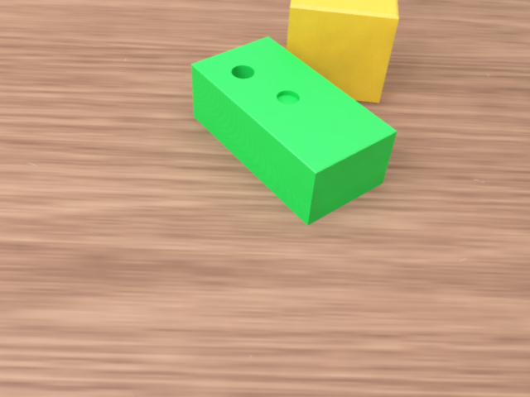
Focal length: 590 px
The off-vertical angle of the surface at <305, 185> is 0 degrees.
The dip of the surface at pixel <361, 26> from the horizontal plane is 90 degrees.
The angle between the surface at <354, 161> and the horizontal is 90 degrees.
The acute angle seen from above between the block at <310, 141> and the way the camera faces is 40 degrees.
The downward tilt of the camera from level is 46 degrees.
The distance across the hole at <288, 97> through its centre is 1.1 centimeters.
